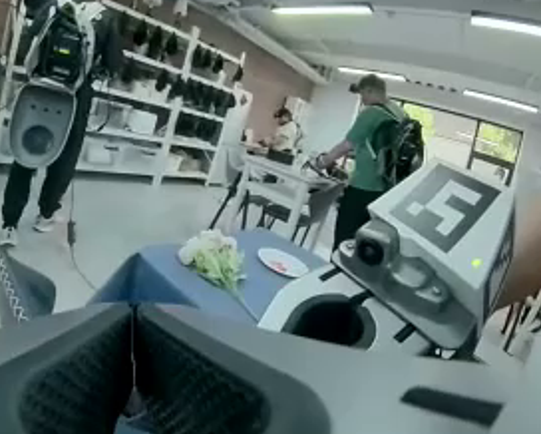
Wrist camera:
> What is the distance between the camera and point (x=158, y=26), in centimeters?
about 274.4 cm
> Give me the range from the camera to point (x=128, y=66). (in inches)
about 106.5 in
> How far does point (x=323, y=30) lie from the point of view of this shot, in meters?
about 4.760 m
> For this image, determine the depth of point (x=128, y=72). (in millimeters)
about 2735 mm
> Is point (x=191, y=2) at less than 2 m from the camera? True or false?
false
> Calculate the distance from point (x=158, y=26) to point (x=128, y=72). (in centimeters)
about 63.9 cm
